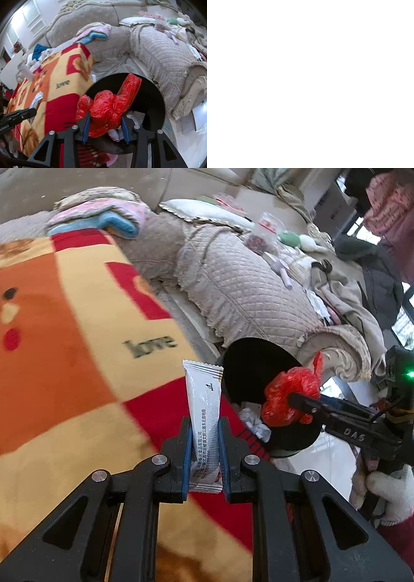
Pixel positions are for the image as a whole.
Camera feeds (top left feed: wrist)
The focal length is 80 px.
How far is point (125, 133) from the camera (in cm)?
7.4
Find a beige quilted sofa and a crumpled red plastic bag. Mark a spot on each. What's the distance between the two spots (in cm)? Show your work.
Beige quilted sofa: pixel (155, 51), depth ≈ 49.8 cm
Crumpled red plastic bag: pixel (107, 107), depth ≈ 9.7 cm
Difference across the image ≈ 54.5 cm
Depth difference = 49.8 − 9.7 = 40.1 cm
Distance = √(difference across the image² + depth difference²) = √(54.5² + 40.1²) = 67.7 cm
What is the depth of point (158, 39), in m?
0.439
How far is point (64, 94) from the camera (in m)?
0.206
